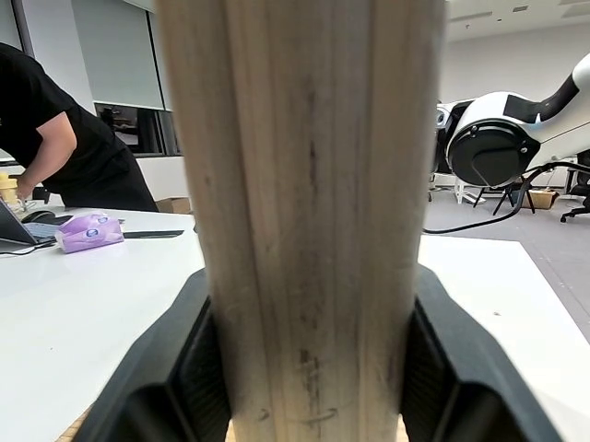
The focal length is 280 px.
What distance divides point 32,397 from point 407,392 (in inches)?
12.93

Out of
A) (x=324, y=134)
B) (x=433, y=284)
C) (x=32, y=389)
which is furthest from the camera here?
(x=32, y=389)

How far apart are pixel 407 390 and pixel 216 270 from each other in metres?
0.053

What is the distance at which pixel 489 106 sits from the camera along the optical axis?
29.3 centimetres

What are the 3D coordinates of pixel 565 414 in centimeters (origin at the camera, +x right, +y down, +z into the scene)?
(20.0, 13.5, 20.9)

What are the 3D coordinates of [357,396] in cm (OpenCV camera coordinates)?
(1.2, 3.7, 6.7)

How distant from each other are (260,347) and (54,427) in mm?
263

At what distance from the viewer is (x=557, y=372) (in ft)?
0.826

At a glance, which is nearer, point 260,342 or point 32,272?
point 260,342

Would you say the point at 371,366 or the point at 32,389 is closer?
the point at 371,366

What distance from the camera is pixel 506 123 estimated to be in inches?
10.84

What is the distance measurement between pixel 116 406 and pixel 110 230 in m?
0.729

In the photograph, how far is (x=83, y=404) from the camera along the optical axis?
0.231 m

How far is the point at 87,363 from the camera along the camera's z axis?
27.8 cm

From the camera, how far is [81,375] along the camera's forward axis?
0.264 meters

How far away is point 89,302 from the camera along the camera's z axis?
15.46 inches

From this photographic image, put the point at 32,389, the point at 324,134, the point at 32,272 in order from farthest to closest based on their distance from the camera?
the point at 32,272 > the point at 32,389 > the point at 324,134

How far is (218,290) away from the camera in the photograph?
0.198ft

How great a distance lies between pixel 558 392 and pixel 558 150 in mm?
221

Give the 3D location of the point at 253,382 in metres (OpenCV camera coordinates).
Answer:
(-0.012, 0.034, 0.067)

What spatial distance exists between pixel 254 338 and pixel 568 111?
1.121 feet

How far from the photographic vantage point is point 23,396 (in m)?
0.239

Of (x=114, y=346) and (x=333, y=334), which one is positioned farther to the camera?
(x=114, y=346)
